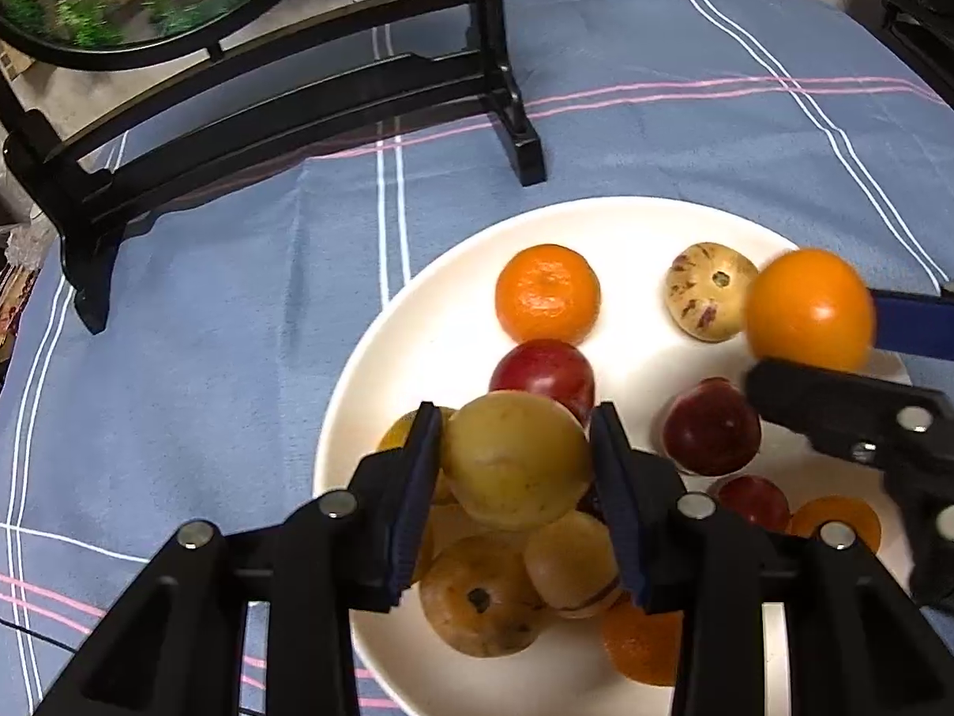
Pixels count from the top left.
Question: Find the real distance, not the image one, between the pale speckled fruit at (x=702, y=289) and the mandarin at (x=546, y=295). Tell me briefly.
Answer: I'd say 0.068 m.

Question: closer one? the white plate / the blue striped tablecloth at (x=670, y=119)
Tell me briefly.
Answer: The white plate is nearer.

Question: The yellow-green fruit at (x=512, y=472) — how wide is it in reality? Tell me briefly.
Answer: Close to 0.033 m.

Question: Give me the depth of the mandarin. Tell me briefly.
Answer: Estimated at 0.195 m.

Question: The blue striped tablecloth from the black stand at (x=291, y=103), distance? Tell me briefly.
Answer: Roughly 0.254 m in a straight line.

